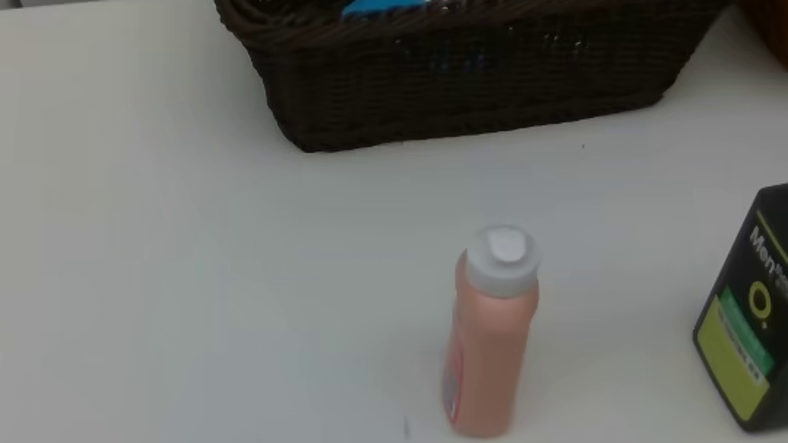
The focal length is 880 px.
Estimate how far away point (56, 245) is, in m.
0.503
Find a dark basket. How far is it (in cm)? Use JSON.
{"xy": [467, 82], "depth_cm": 50.7}
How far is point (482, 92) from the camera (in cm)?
51.7
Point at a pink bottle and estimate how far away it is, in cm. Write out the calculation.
Location: (495, 334)
Edge pixels: (451, 326), (528, 335)
Size in pixels = sqrt((528 - 451)^2 + (335 - 326)^2) = 78 px
True size: about 3.3 cm
Distance = focal length * true size / size in pixels = 880 * 3.3 / 78 = 37.2 cm
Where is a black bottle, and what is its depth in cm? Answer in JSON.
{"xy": [752, 331], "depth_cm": 39.0}
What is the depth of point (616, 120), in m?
0.555
